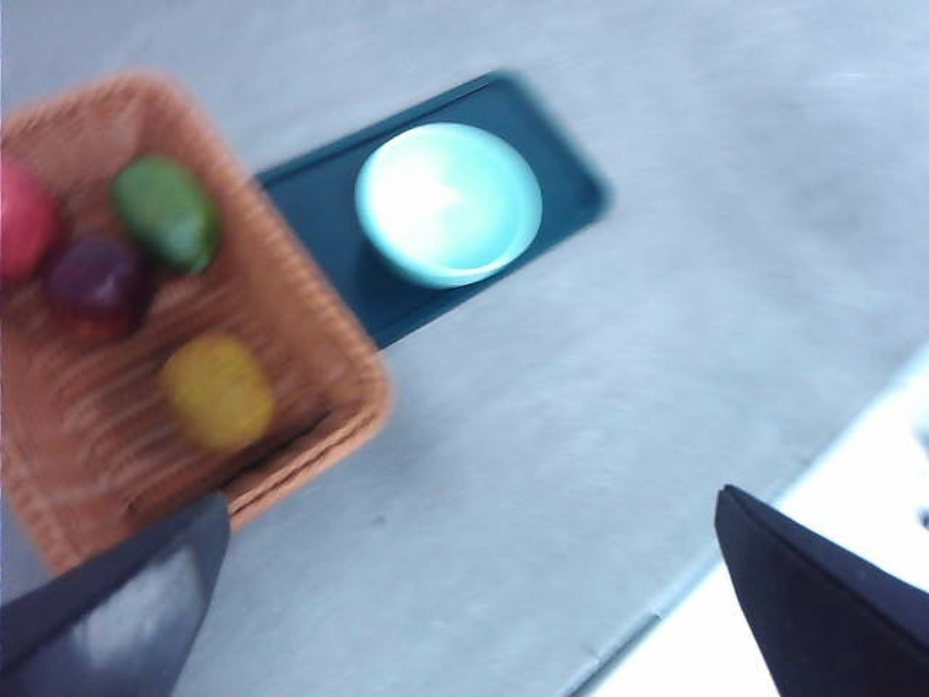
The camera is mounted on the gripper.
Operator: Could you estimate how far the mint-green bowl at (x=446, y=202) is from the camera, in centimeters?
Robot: Depth: 50.8cm.
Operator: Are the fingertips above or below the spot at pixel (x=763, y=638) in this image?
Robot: The fingertips appear above the spot at pixel (x=763, y=638) in the image.
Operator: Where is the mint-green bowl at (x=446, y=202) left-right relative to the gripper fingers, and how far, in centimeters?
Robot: It comes to 2.4cm to the left.
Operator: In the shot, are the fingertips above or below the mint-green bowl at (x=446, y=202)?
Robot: The fingertips appear below the mint-green bowl at (x=446, y=202) in the shot.
